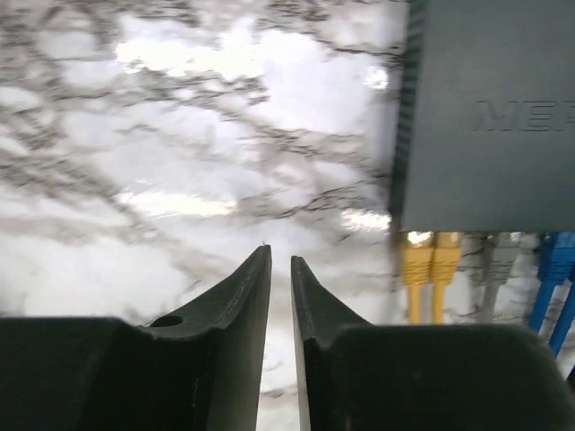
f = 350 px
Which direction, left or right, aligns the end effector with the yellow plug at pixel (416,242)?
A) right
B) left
A

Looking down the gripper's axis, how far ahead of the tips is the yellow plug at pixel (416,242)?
1.7 centimeters

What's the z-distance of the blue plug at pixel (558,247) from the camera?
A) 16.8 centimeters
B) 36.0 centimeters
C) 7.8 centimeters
A

